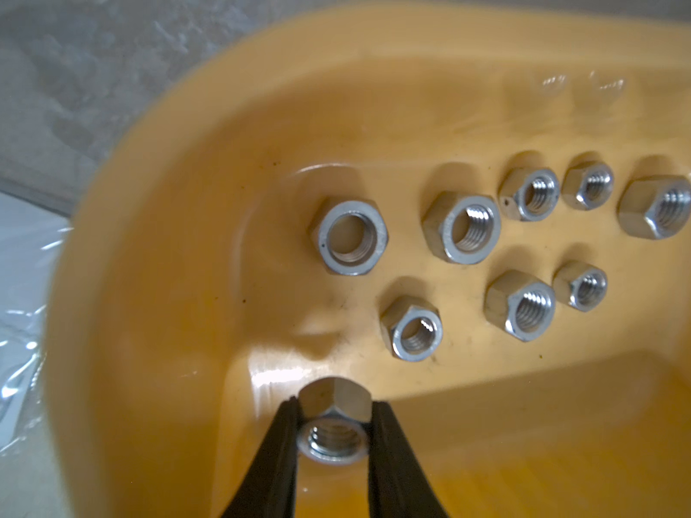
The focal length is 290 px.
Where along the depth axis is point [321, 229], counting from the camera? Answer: The camera is 9.1 cm from point [321, 229].
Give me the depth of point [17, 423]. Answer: Its depth is about 8.9 cm.
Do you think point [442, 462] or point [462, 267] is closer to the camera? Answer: Going with point [462, 267].
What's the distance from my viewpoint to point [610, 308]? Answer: It's 14.1 cm away.
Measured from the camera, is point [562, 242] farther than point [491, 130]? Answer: Yes.
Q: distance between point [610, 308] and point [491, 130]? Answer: 10.5 cm or so.
